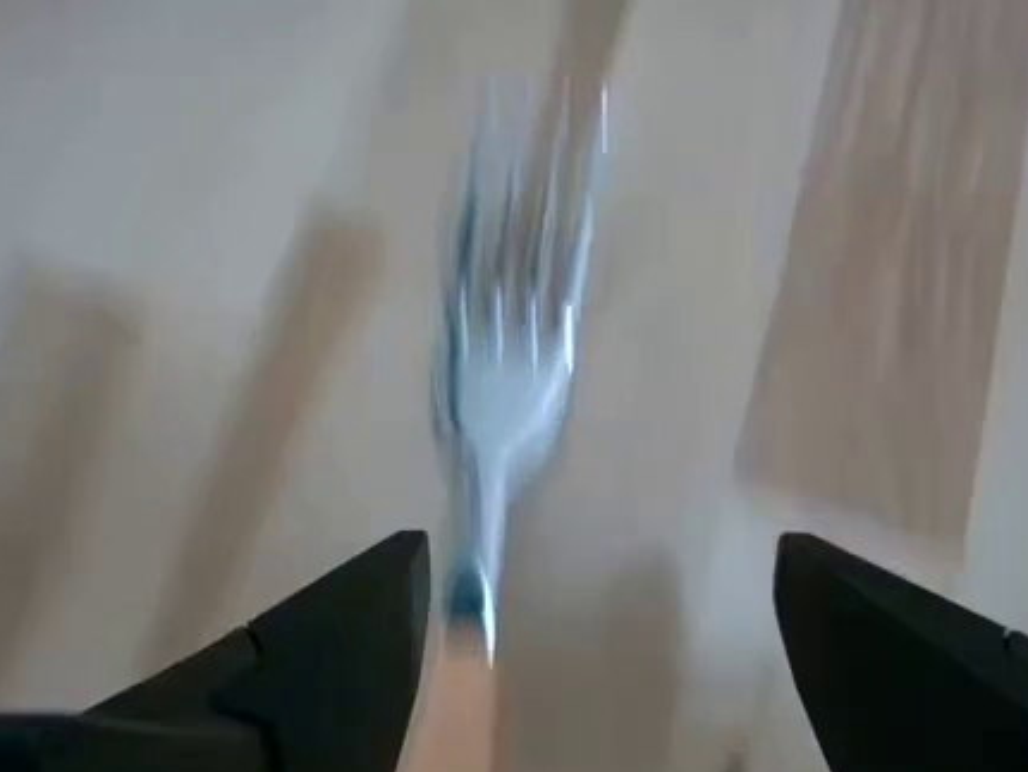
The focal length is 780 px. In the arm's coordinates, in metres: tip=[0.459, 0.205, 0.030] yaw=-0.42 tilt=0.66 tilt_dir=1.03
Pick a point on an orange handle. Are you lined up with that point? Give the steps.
Orange handle: pixel (453, 682)
Where the gripper would land if lowered straight down: (581, 586)
Offset right in the image ≈ -0.021 m
Offset up in the image ≈ -0.016 m
Image right, in the arm's axes = (cos(yaw), sin(yaw)) = (cos(-0.42), sin(-0.42)) = (0.913, -0.408)
Image up, in the arm's axes = (-sin(yaw), cos(yaw)) = (0.408, 0.913)
Move = offset right × image right + offset up × image up = -0.021 × (0.913, -0.408) + (-0.016) × (0.408, 0.913) = (-0.026, -0.006) m
Goal = tip + move = (0.459, 0.205) + (-0.026, -0.006) = (0.433, 0.199) m
Length of the move = √((-0.026)² + (-0.006)²) = 0.027 m
Lined up (within 0.02 m)? 0.027 ≥ 0.02, so no
